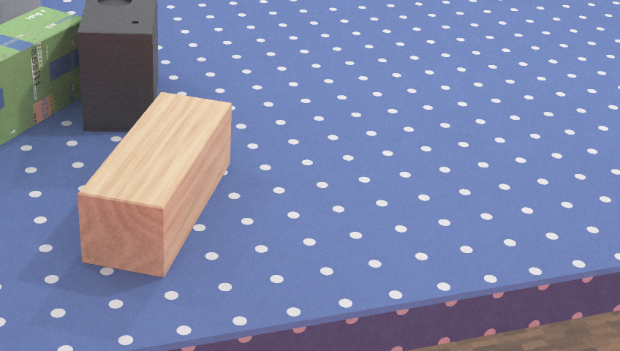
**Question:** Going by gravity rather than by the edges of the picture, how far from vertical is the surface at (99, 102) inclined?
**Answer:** Approximately 0 deg

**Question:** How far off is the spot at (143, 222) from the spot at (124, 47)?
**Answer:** Approximately 14.3cm

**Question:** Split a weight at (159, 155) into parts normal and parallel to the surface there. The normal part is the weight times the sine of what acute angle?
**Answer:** Approximately 90 deg

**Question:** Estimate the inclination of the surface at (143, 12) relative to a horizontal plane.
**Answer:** Approximately 0 deg

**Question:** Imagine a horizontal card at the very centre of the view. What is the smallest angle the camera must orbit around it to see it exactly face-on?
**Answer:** Approximately 59 deg

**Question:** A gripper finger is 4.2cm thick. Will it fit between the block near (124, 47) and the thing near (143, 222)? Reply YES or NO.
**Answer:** NO

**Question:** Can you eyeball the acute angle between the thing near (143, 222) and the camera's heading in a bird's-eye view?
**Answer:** Approximately 10 deg

